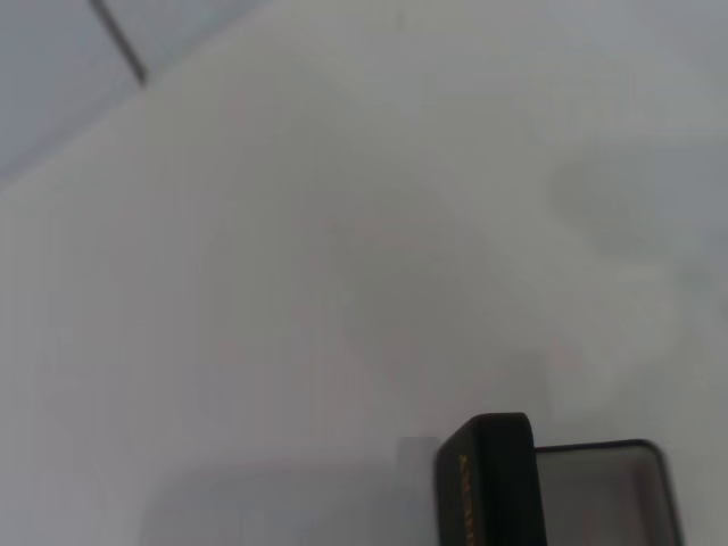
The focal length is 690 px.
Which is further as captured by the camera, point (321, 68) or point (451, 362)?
point (321, 68)

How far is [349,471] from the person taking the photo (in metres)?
0.33

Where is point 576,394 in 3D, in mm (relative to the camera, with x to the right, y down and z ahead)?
(105, 56, 332)

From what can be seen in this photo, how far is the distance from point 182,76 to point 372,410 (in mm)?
238

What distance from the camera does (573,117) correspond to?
38.5 cm

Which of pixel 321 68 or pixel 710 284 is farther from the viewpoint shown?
pixel 321 68

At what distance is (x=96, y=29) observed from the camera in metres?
0.45

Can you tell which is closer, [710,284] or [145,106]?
[710,284]

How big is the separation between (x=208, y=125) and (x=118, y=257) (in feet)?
0.31

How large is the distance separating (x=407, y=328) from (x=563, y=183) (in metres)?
0.12

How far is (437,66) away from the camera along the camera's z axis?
1.336 feet

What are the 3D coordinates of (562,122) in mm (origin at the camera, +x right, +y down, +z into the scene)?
(113, -85, 384)

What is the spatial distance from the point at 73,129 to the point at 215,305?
0.499 feet

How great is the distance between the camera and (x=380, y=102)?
40.3 cm

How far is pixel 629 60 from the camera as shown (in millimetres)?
394

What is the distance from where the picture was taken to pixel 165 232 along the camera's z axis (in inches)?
15.24

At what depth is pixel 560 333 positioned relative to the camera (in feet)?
1.12

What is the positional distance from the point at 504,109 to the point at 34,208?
0.902 ft

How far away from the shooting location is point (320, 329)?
355mm

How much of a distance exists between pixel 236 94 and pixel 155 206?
8.4 centimetres

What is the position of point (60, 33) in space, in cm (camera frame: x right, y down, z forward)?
(-18.9, -15.5, 44.8)
